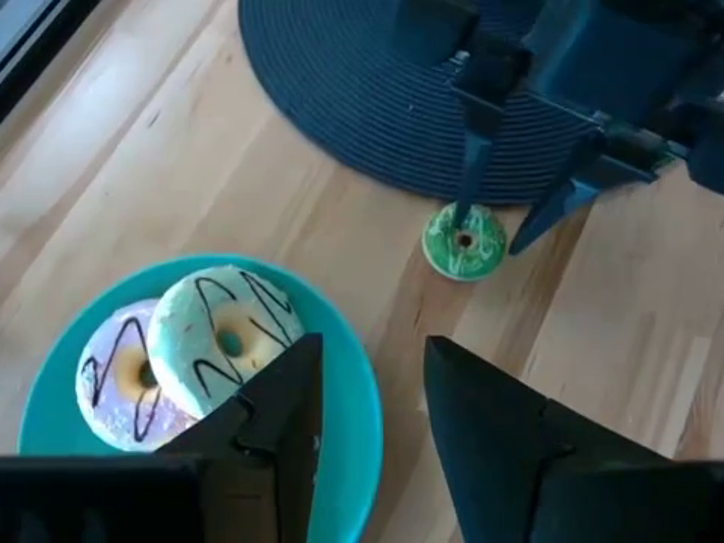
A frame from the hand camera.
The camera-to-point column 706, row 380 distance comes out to 282mm.
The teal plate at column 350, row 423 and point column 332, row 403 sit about 16mm from each other.
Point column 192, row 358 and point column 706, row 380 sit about 281mm from each other.
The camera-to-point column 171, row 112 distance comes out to 347mm.
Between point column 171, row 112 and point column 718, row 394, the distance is 390mm.
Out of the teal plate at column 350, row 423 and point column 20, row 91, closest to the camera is the teal plate at column 350, row 423.
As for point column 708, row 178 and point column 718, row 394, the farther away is point column 718, row 394.
